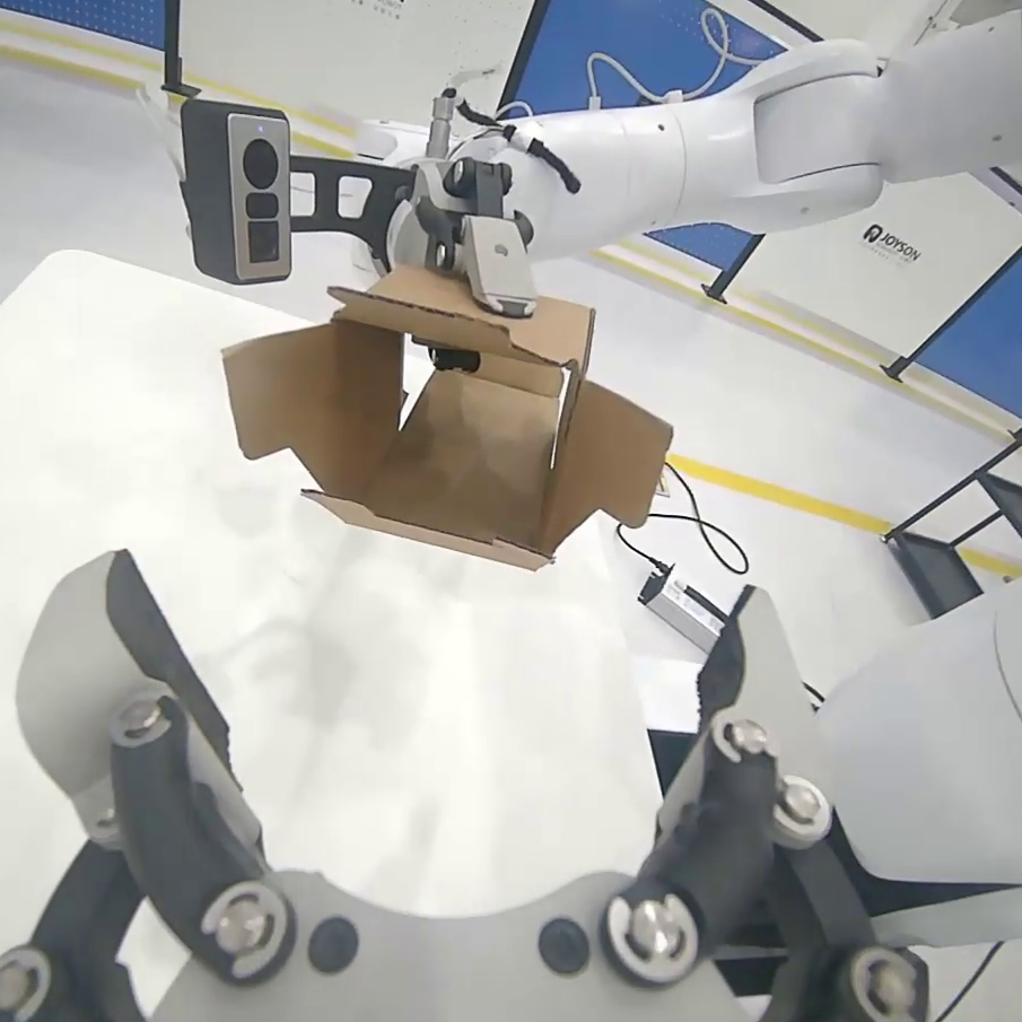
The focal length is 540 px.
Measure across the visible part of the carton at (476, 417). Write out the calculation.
Real size ≈ 12.8 cm
Edges: (222, 352), (664, 465)
Size in pixels = sqrt((664 - 222)^2 + (465 - 352)^2) = 456 px
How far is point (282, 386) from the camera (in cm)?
16.2
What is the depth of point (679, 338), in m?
2.546
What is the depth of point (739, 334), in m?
2.837
